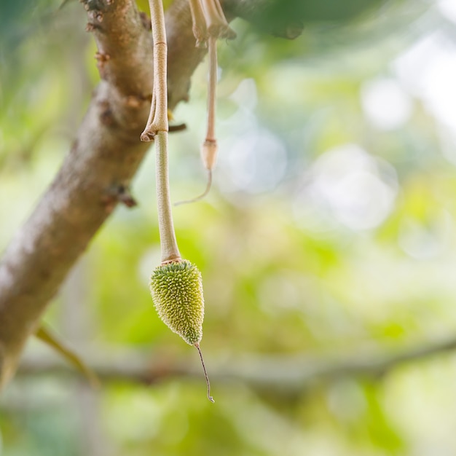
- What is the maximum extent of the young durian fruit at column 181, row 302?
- Approx. 1.8in
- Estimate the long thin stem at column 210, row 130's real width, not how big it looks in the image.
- Approx. 0.1in
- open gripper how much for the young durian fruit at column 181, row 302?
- Approx. 0.6in
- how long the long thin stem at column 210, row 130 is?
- Approx. 2.3in
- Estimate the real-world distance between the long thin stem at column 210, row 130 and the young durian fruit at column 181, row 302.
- Approx. 3.0in
